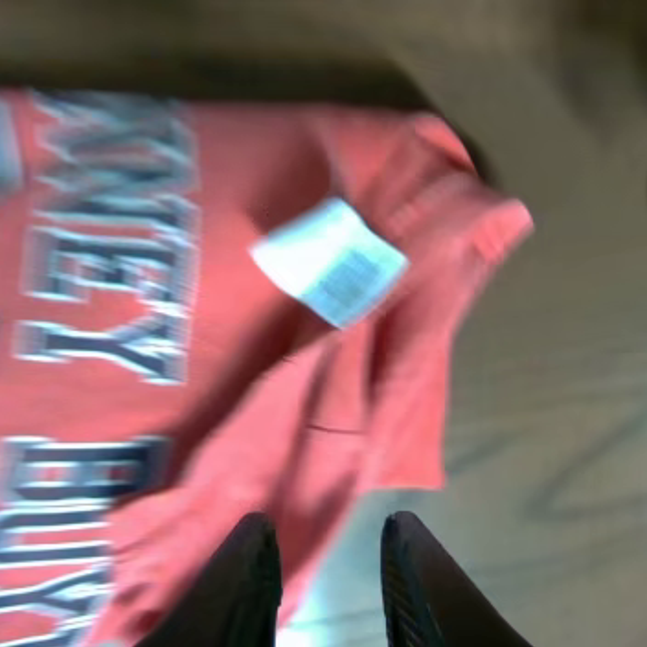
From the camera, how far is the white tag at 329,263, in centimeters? I'd say 19 cm.
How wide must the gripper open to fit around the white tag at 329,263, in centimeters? It's about 4 cm across.
